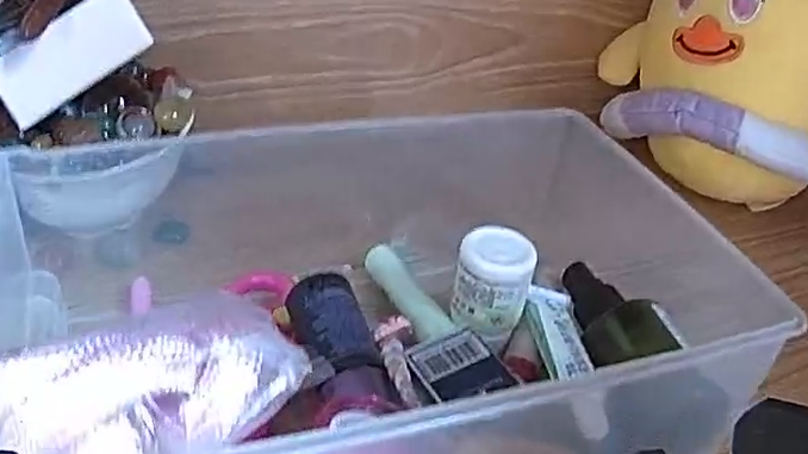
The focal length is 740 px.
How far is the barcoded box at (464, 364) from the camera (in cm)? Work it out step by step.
Real size ≈ 3.0 cm
Edges: (412, 378), (495, 356)
Size in the image = sqrt((495 - 412)^2 + (378 - 356)^2) = 86 px
Distance from the camera = focal length * real size / size in the image = 740 * 3.0 / 86 = 25.8 cm
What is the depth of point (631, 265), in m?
0.294
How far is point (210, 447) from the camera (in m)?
0.151
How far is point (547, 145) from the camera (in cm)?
32.8
